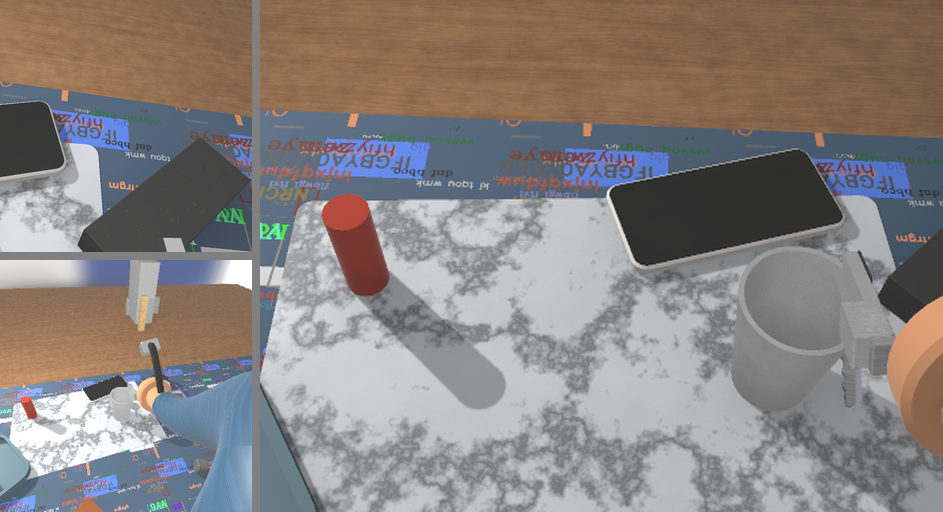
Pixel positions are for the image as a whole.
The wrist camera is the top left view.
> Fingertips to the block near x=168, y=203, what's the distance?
About 0.132 m.
